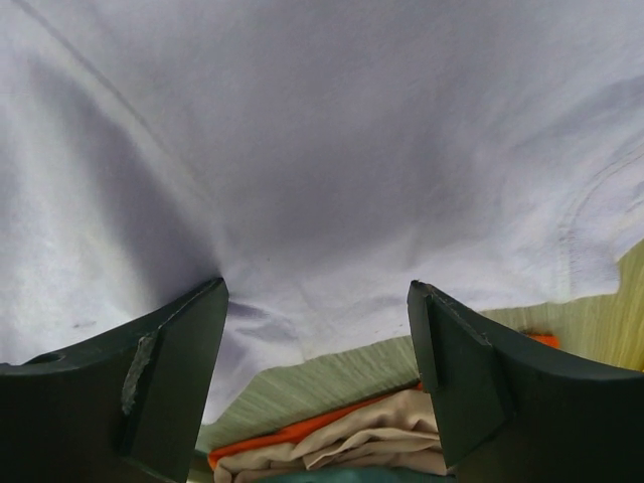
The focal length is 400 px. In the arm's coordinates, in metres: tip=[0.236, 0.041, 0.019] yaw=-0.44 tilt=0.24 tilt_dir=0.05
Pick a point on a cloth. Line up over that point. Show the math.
Cloth: pixel (323, 155)
Where the gripper would land: (314, 281)
Error right in the image: about 0.003 m
Error up in the image: about 0.055 m
Image right, in the arm's axes = (cos(yaw), sin(yaw)) = (cos(-0.44), sin(-0.44)) = (0.905, -0.426)
Image up, in the arm's axes = (-sin(yaw), cos(yaw)) = (0.426, 0.905)
Move = error right * image right + error up * image up = 0.003 * (0.905, -0.426) + 0.055 * (0.426, 0.905) = (0.026, 0.048) m
Target = tip + move = (0.236, 0.041) + (0.026, 0.048) = (0.262, 0.089) m
Length of the move = sqrt(0.026^2 + 0.048^2) = 0.055 m
Lined up to begin with (within 0.02 m)? 0.055 >= 0.02, so no
